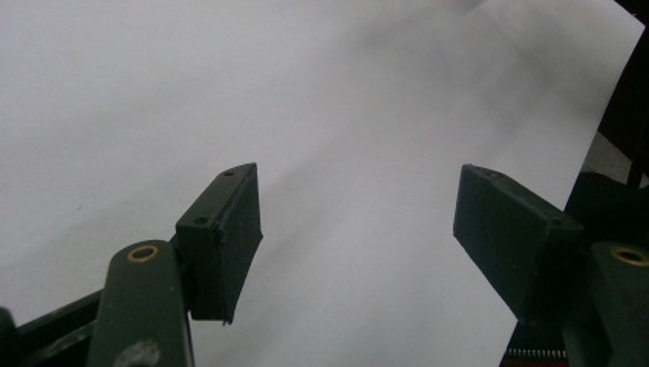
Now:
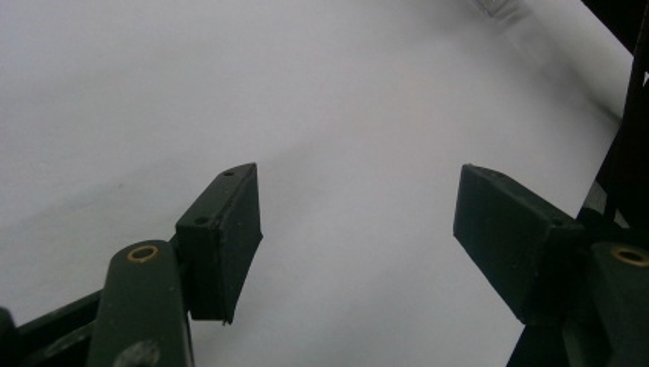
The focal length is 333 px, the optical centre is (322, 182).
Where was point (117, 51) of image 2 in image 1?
[70, 76]
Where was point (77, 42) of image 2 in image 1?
[29, 72]
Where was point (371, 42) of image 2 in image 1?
[334, 33]
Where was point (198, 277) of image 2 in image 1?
on the gripper
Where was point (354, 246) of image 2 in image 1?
[329, 241]
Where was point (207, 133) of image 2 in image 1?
[167, 145]
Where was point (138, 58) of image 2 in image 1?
[92, 81]
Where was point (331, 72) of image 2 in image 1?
[293, 69]
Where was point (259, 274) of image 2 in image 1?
hidden
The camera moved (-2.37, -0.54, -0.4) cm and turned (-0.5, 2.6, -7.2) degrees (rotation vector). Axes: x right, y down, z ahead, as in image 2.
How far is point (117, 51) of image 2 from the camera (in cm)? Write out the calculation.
Match in image 1: (70, 76)
Lens distortion: small
Without the rotation = (70, 76) rotated by (0.5, -2.6, 7.2) degrees = (61, 36)
Disparity in x = 61 - 117 = -56 px
Pixels from centre = 61 - 322 = -261 px
Depth = (focal length · move right - pixels from centre · move ahead) / disparity = (333 · (-2.37) - (-261) · (-0.4)) / (-56) = (-789.21 - 104.4) / (-56) = -893.61 / (-56) = 16.0 cm
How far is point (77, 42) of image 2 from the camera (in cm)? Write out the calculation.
Match in image 1: (29, 72)
Lens distortion: small
Without the rotation = (29, 72) rotated by (0.5, -2.6, 7.2) degrees = (17, 26)
Disparity in x = 17 - 77 = -60 px
Pixels from centre = 17 - 322 = -305 px
Depth = (focal length · move right - pixels from centre · move ahead) / disparity = (333 · (-2.37) - (-305) · (-0.4)) / (-60) = (-789.21 - 122) / (-60) = -911.21 / (-60) = 15.2 cm
